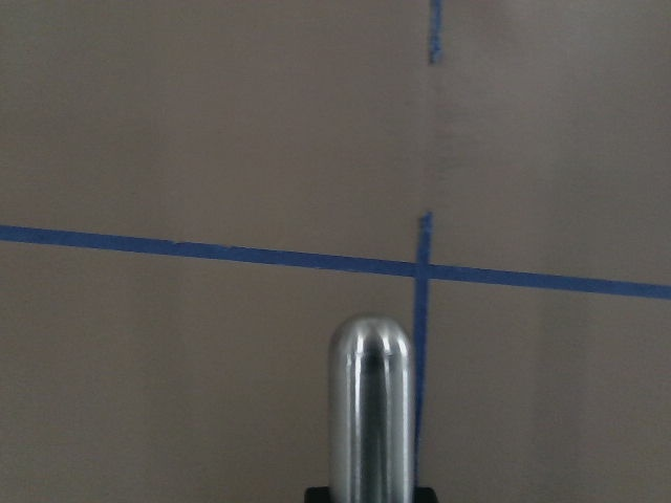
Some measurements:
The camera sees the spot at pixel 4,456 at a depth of 30.6 cm.
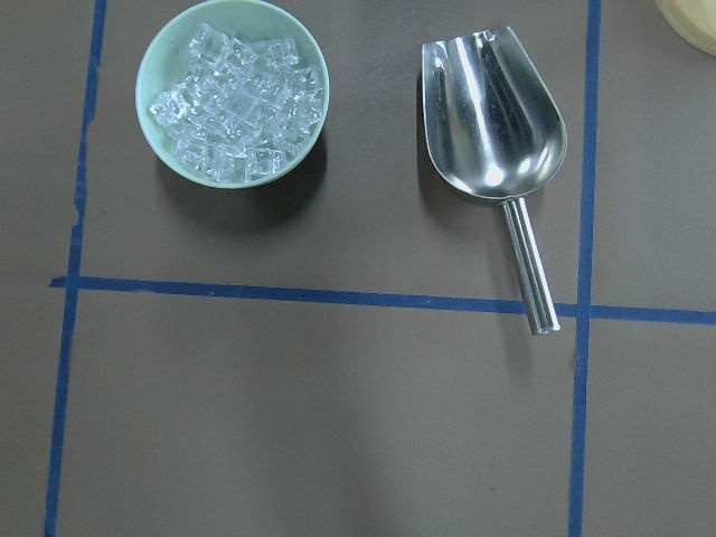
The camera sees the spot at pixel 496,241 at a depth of 40.2 cm.
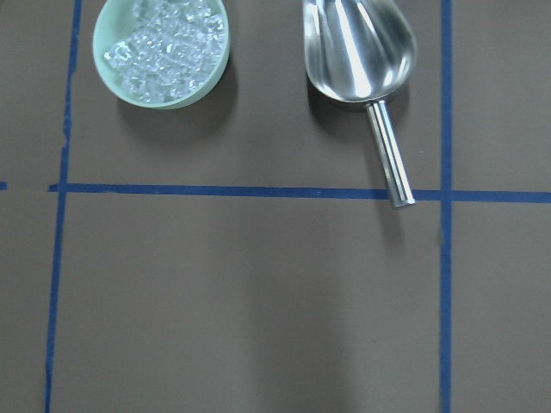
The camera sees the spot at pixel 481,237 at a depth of 36.3 cm.
